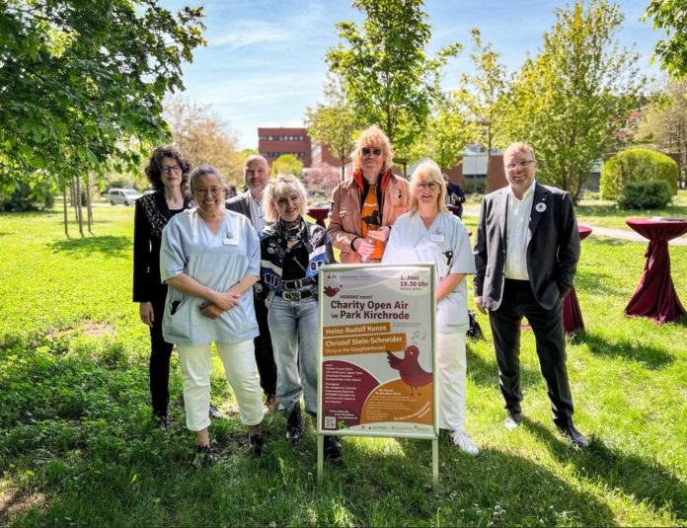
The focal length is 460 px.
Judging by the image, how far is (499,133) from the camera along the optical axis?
19891 millimetres

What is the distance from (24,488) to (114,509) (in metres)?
0.80

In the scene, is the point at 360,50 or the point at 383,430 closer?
the point at 383,430

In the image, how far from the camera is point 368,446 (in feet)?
12.1

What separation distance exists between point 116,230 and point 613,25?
2273 cm

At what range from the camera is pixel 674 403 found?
4.21 m

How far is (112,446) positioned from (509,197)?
370 cm

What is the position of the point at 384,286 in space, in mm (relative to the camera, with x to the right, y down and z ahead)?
(284, 157, 3213)

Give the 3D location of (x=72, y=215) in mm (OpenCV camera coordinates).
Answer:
(-17416, -3109, 29828)

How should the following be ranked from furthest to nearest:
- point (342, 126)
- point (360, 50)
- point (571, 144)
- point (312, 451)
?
1. point (342, 126)
2. point (571, 144)
3. point (360, 50)
4. point (312, 451)

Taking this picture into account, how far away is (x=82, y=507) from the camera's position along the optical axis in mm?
2893

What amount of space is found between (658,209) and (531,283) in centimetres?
2200

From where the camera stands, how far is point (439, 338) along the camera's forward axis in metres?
3.56

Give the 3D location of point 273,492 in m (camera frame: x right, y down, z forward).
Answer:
(-0.47, 1.53, 3.10)

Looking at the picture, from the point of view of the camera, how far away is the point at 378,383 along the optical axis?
3.23 m

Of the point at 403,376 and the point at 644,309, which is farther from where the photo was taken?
the point at 644,309

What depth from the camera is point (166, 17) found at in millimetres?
4344

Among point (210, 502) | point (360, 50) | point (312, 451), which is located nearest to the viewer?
point (210, 502)

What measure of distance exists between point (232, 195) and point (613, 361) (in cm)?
452

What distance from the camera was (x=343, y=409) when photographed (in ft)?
10.7

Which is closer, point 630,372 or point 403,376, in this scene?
point 403,376

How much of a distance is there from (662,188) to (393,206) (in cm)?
2259

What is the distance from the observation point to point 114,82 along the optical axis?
3.78 m
